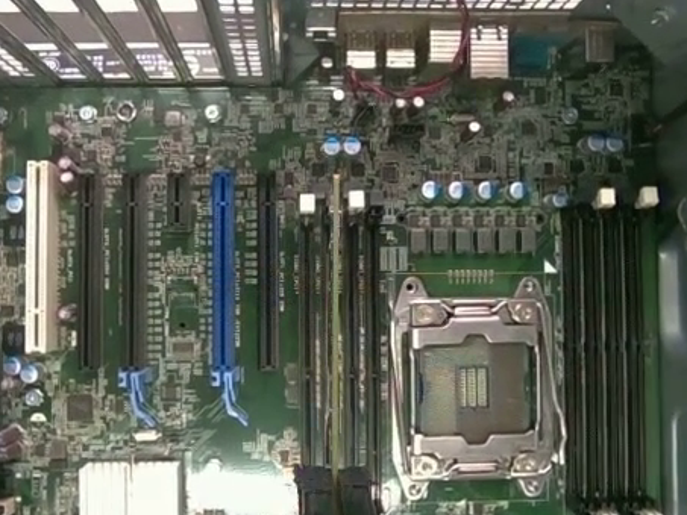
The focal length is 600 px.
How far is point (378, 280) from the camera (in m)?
0.28
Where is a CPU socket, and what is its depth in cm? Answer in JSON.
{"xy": [476, 415], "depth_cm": 27.7}
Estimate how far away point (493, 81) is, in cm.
26.1
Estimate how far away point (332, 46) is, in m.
0.27
